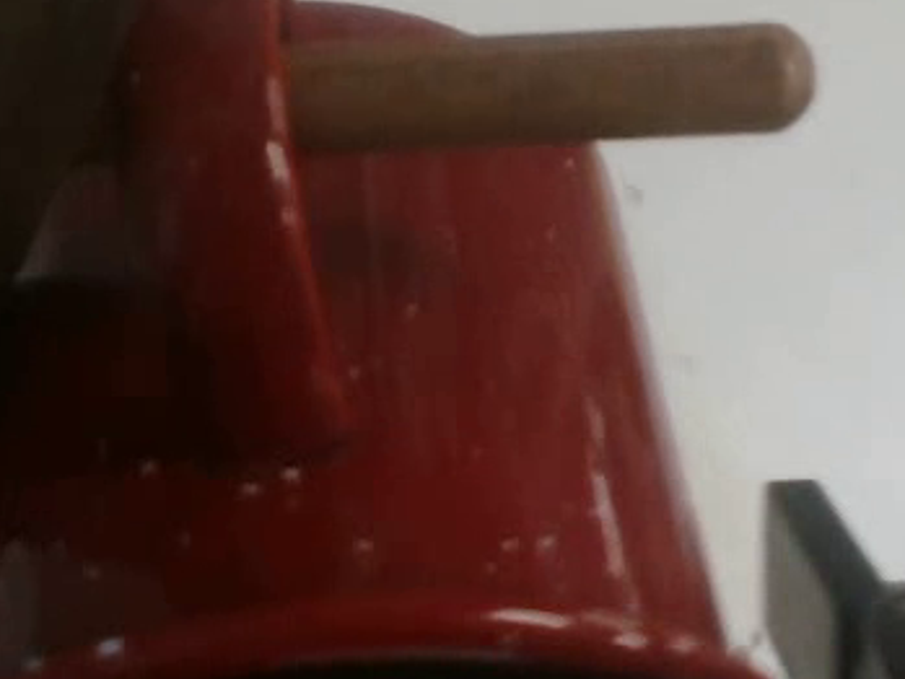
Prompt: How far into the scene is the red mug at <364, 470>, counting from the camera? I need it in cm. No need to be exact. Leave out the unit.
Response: 13

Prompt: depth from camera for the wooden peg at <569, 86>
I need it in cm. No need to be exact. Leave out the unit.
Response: 13

